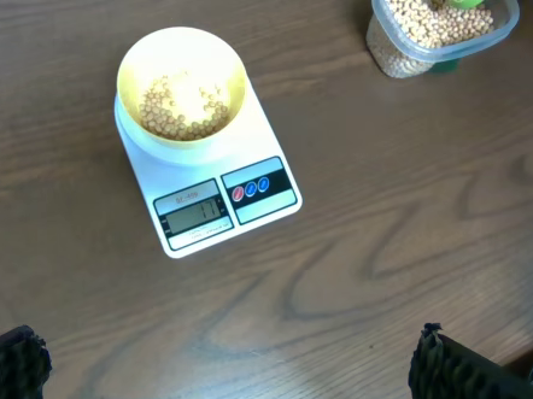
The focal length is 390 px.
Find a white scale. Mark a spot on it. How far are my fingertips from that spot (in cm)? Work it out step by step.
Where the fingertips would meet: pixel (229, 356), depth ≈ 9.5 cm
White scale: pixel (221, 197), depth ≈ 39.9 cm
Ahead = object depth - fingertip depth = 39.9 - 9.5 = 30.4 cm
Right of the fingertips ≈ -1.2 cm
Down from the fingertips ≈ -5.4 cm
Straight-line distance = √(ahead² + right² + down²) = √(30.4² + (-1.2)² + (-5.4)²) = 30.9 cm
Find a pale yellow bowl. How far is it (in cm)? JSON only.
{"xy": [175, 50], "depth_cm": 38.0}
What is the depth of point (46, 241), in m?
0.387
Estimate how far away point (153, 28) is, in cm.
46.3
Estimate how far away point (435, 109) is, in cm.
47.5
